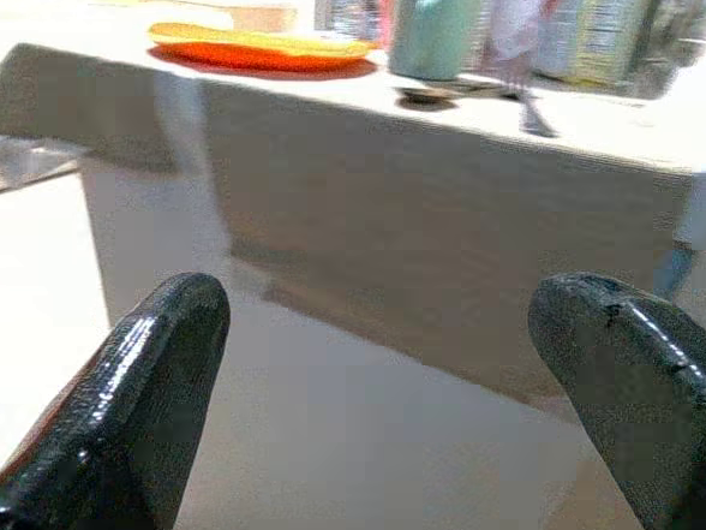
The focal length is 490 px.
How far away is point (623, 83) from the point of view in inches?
20.78

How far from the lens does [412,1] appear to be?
41.0cm

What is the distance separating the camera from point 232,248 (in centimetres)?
40.8

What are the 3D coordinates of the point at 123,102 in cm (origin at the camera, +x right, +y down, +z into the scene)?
(-18.5, -13.1, 38.1)

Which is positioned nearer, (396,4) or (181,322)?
(181,322)

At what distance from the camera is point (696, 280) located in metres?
0.251

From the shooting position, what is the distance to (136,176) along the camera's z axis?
0.431m

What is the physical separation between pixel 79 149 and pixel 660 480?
48.2cm

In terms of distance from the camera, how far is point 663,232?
245mm

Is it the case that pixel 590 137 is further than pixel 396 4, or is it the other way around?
pixel 396 4

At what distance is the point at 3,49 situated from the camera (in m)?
0.416

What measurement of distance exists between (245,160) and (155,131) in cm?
8.9

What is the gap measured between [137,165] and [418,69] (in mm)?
262

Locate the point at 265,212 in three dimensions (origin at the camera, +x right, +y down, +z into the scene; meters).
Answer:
(-0.066, -0.040, 0.367)

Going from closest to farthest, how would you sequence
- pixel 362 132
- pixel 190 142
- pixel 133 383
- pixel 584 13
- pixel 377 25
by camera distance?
pixel 133 383 < pixel 362 132 < pixel 190 142 < pixel 584 13 < pixel 377 25

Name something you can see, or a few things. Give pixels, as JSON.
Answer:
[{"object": "plate", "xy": [257, 48]}]

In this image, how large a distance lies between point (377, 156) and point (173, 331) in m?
0.243

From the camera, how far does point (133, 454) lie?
6.1 cm
